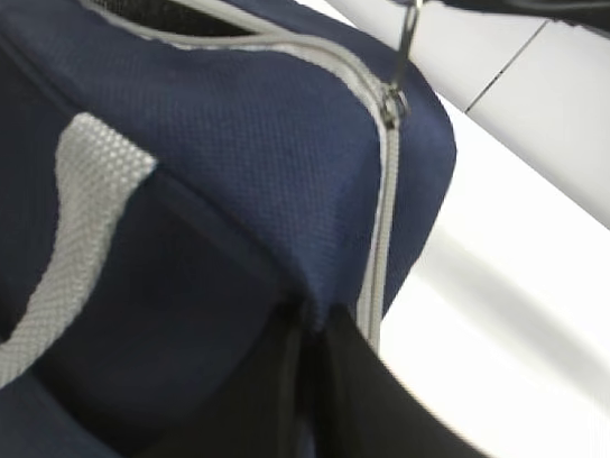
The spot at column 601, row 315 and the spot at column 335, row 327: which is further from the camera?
the spot at column 601, row 315
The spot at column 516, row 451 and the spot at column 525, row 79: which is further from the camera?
the spot at column 525, row 79
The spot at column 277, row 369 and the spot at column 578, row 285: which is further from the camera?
the spot at column 578, row 285
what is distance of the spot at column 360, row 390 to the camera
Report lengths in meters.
0.083 metres
